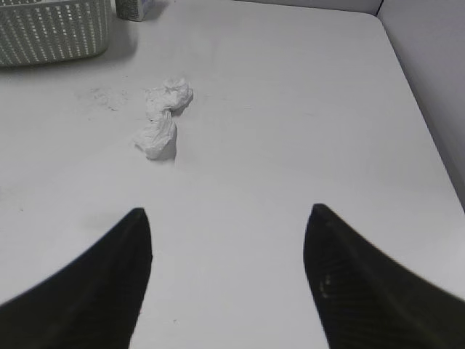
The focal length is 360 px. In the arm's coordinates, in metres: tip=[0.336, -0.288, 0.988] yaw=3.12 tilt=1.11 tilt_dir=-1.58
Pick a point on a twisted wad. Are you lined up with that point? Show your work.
Twisted wad: pixel (161, 118)
Going straight down, the gripper lands: below the picture
Offset right in the picture ≈ -0.080 m
Offset up in the picture ≈ 0.249 m
Picture right, in the arm's axes = (cos(yaw), sin(yaw)) = (cos(3.12), sin(3.12)) = (-1.000, 0.022)
Picture up, in the arm's axes = (-sin(yaw), cos(yaw)) = (-0.022, -1.000)
Move = offset right · picture right + offset up · picture up = -0.080 · (-1.000, 0.022) + 0.249 · (-0.022, -1.000) = (0.075, -0.251) m
Target = tip + move = (0.336, -0.288) + (0.075, -0.251) = (0.411, -0.539) m
Length of the move = √(0.075² + (-0.251)²) = 0.262 m
Lined up (within 0.02 m)? 0.262 ≥ 0.02, so no
